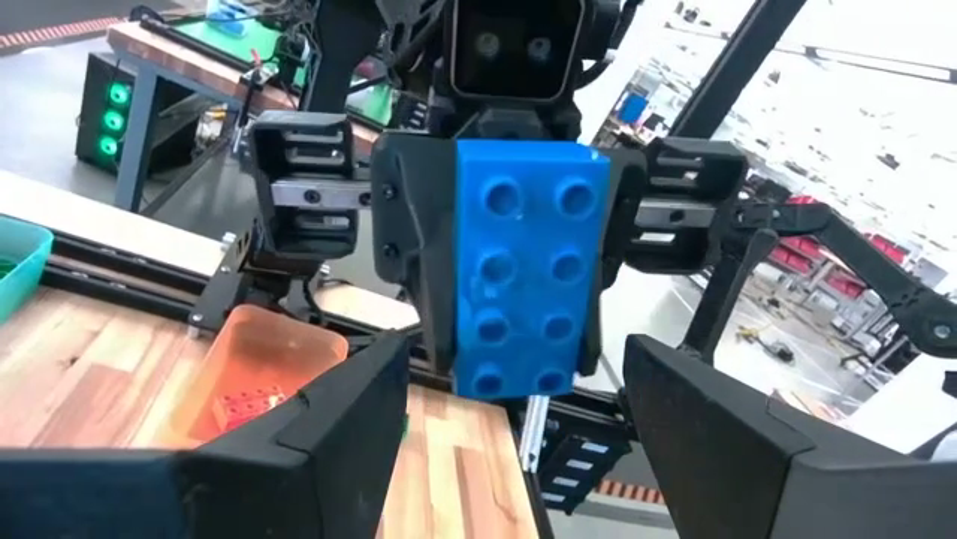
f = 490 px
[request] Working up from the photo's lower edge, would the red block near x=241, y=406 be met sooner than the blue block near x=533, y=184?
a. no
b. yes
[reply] b
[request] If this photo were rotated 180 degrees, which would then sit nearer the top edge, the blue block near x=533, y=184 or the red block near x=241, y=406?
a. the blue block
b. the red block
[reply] b
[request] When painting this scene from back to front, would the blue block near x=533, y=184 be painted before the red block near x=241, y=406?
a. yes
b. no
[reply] b
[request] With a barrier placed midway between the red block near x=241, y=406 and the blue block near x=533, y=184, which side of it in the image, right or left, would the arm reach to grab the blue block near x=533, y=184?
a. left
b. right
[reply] b
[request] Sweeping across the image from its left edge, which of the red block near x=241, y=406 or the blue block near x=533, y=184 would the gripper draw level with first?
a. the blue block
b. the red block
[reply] b
